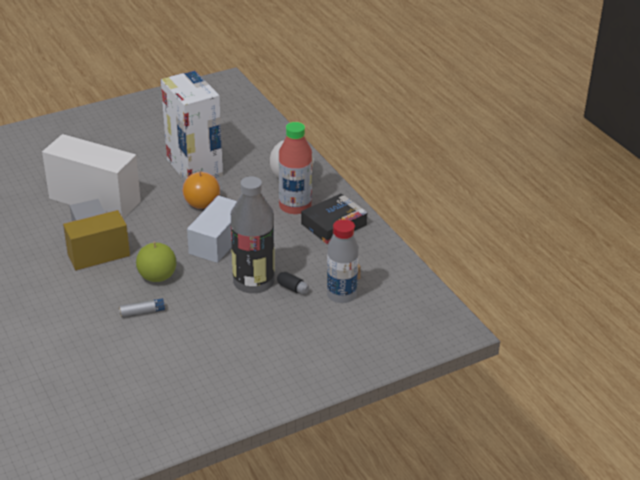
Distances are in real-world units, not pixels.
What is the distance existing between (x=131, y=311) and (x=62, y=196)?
32.2 centimetres

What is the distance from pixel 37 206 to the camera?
78.00 inches

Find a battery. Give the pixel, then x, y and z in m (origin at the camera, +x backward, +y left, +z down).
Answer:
[142, 307], at (-1.760, 0.260, 0.099)

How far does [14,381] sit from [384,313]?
539 millimetres

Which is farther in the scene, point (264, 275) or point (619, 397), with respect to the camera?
point (619, 397)

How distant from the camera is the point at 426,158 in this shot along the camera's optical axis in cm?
348.0

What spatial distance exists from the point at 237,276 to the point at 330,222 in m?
0.194

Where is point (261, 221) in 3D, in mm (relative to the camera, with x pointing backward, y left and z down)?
(-1737, 85, -27)

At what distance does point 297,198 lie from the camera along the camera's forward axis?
6.409ft

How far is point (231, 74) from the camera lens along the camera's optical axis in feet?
7.653

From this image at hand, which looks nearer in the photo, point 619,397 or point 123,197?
point 123,197

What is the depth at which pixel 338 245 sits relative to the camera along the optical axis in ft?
5.707

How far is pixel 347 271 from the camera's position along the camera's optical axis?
176.1cm

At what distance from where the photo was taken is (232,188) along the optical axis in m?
2.029

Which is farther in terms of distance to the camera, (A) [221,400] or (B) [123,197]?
(B) [123,197]

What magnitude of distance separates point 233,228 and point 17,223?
1.344ft

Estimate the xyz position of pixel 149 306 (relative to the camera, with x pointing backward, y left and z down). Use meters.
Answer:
(-1.762, 0.250, 0.098)

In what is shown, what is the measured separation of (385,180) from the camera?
3.389 metres
